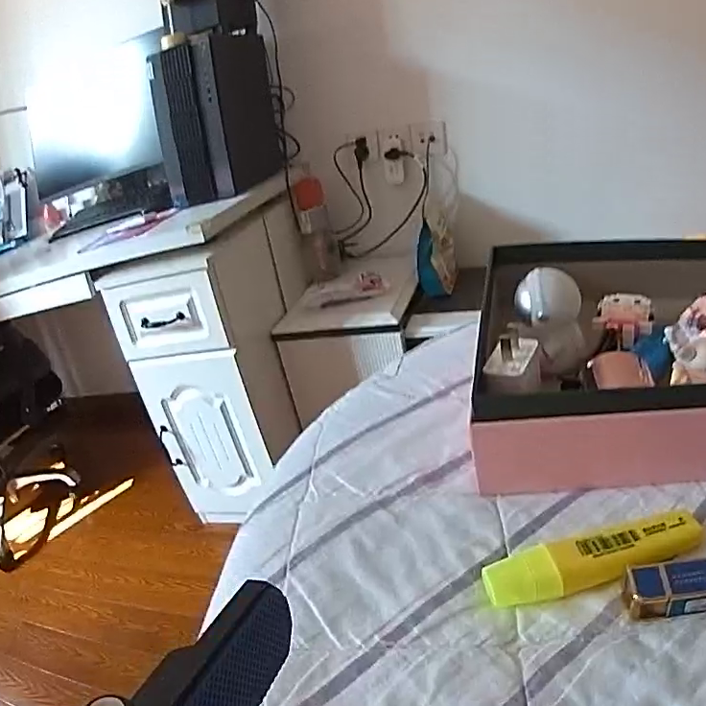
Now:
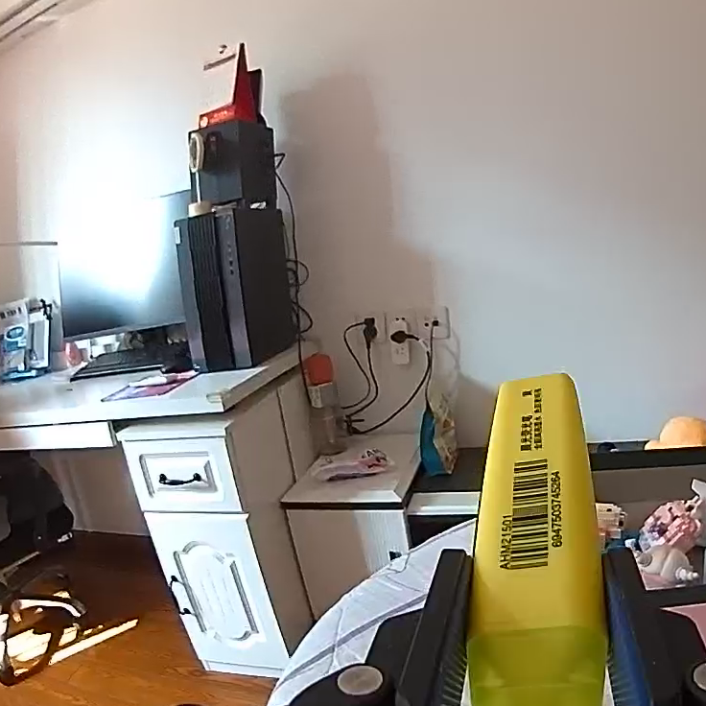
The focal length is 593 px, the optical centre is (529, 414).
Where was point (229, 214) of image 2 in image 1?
[205, 41]
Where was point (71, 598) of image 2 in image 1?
[66, 467]
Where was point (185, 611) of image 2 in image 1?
[177, 462]
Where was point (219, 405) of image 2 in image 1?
[199, 236]
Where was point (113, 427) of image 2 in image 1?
[91, 277]
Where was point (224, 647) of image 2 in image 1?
[220, 495]
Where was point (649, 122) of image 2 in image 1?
out of view
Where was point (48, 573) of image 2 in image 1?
[41, 446]
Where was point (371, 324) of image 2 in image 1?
[363, 144]
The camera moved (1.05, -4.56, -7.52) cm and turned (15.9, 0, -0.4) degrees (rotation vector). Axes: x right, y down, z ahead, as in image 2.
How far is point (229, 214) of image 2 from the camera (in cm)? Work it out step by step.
Match in image 1: (205, 41)
Lens distortion: too large to triangulate
Depth by eye ~ 114.0 cm
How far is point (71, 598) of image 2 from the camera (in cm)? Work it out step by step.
Match in image 1: (66, 467)
Lens distortion: too large to triangulate
Depth by eye ~ 142.8 cm
